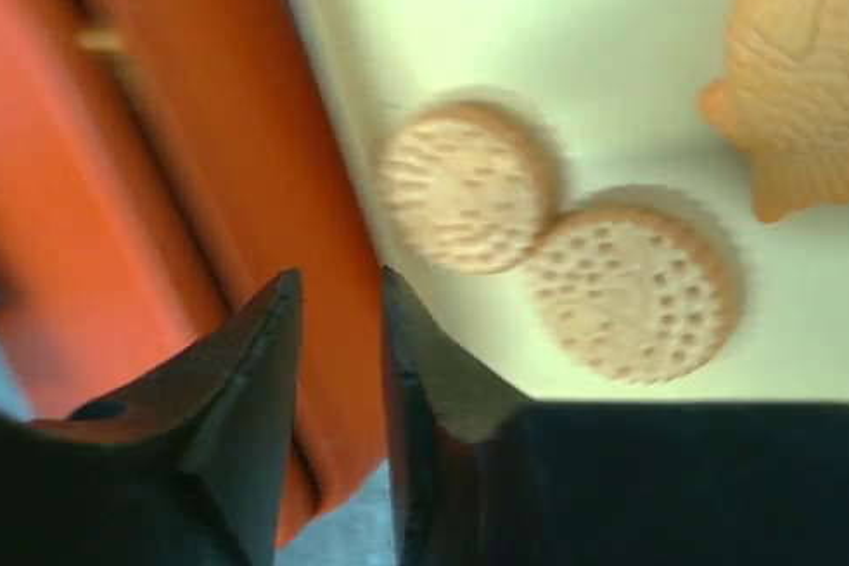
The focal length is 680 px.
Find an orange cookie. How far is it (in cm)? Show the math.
Position in the image: (465, 182)
Opposite edges: (407, 124), (528, 252)
Size in the image = √((528 − 407)² + (252 − 124)²) = 176 px
True size ≈ 4.7 cm
Depth = focal length × true size / size in the image = 680 × 4.7 / 176 = 18.2 cm
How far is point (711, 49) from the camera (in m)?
0.143
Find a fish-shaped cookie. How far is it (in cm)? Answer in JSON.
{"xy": [808, 90], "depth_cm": 12.4}
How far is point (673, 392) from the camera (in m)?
0.180
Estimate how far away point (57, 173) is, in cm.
18.8
